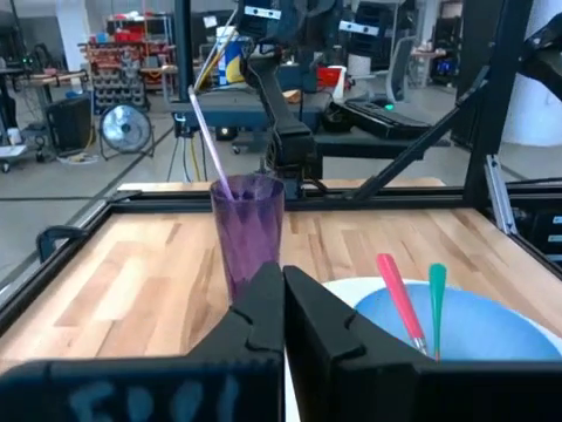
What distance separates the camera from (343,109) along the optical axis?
4.006 ft

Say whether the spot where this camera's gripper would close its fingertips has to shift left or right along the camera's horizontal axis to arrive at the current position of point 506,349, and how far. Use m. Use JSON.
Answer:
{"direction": "right", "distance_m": 0.208}

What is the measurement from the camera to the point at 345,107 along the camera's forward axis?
1.226 metres

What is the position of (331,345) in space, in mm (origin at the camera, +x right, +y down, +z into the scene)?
(8, 22, 64)

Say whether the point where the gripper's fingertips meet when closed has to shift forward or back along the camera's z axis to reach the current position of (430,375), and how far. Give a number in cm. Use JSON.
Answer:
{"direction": "back", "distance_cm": 7.3}

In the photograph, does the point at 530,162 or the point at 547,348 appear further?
the point at 530,162

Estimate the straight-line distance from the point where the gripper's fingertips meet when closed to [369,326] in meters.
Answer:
0.042

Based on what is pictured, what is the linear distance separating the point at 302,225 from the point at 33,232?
2553 millimetres

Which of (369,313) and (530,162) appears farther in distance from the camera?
(530,162)

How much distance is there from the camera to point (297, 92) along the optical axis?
45.61 inches

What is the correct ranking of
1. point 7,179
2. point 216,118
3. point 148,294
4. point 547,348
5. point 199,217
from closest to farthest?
point 547,348 < point 148,294 < point 199,217 < point 216,118 < point 7,179

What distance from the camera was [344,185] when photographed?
88.1 cm

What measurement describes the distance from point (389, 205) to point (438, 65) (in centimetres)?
437.2

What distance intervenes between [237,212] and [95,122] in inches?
185.09

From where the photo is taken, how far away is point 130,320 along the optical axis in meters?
0.457

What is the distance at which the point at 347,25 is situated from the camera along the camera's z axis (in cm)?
48.0

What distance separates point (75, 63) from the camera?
4679mm

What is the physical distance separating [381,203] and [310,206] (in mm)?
137

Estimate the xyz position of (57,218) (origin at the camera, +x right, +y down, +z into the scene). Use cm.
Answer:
(-168.2, 5.7, 272.3)

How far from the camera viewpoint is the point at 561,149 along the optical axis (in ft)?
12.835

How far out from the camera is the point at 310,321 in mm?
73

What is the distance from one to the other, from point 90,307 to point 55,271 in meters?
0.118

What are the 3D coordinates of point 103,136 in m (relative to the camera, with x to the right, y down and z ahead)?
(-1.967, -0.825, 4.054)

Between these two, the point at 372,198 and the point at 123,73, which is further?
the point at 123,73

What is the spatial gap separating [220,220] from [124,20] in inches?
196.08

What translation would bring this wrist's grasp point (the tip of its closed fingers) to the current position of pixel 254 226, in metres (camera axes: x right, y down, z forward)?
(-0.032, -0.002, 0.314)

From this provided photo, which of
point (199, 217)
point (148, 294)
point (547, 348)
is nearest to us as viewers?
point (547, 348)
